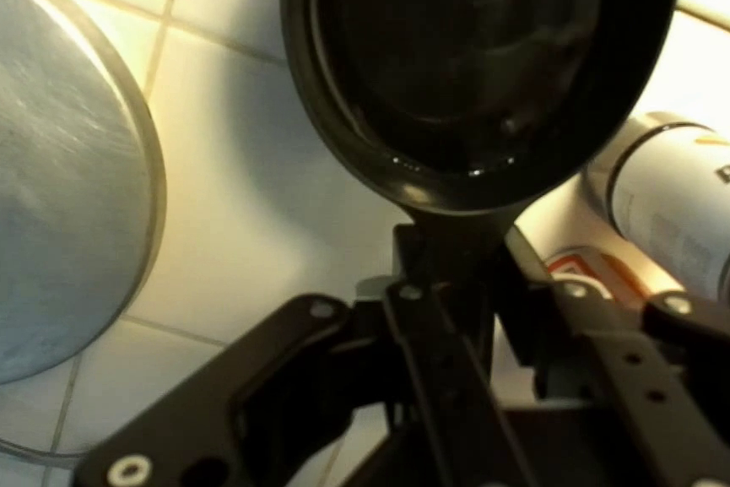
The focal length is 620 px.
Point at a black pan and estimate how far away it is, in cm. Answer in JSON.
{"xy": [481, 43], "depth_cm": 16.7}
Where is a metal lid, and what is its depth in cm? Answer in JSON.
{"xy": [15, 137], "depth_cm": 18.0}
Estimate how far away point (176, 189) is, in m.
0.216
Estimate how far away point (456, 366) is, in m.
0.096
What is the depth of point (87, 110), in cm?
18.0
